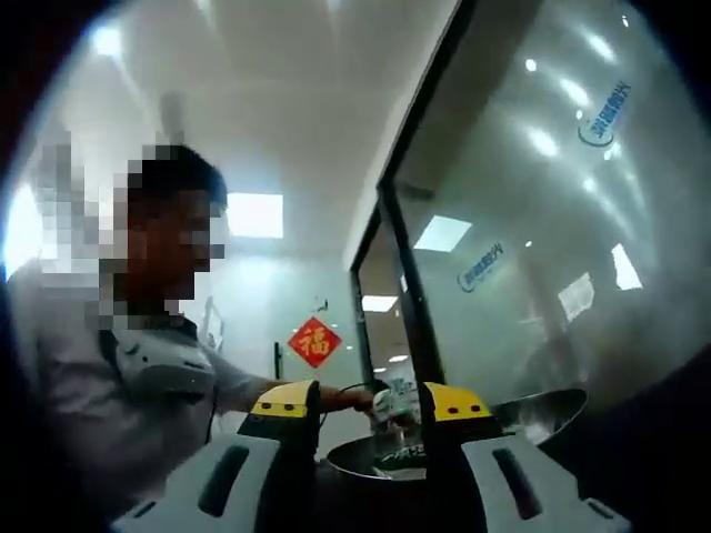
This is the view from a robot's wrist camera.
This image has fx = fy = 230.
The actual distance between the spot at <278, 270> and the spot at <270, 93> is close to 157 cm.
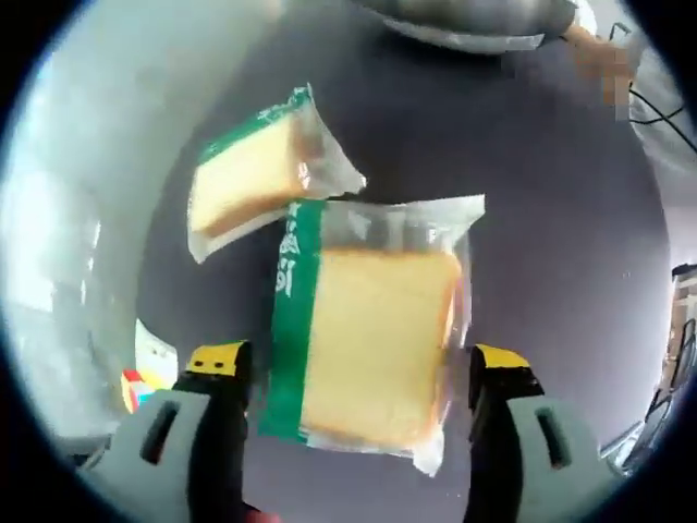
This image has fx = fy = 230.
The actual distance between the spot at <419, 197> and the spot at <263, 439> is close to 22 cm.
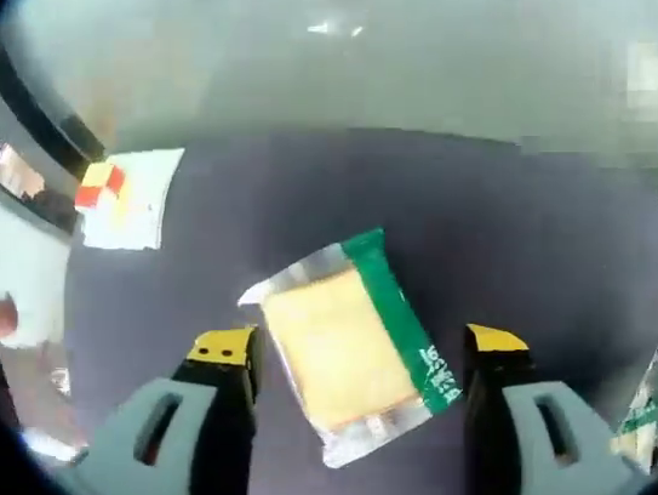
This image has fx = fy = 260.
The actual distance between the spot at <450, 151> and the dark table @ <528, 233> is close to 13 cm.
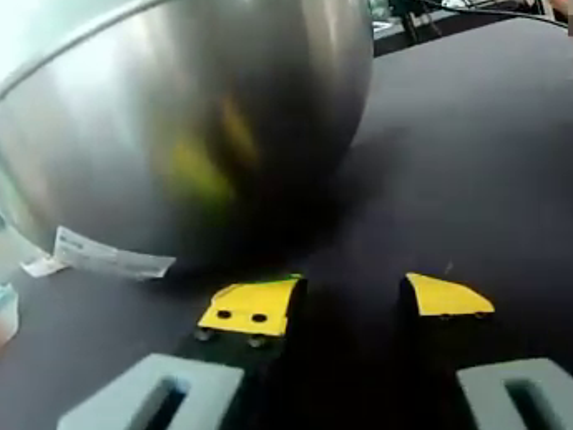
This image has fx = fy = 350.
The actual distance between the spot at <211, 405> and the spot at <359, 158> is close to 23 cm.
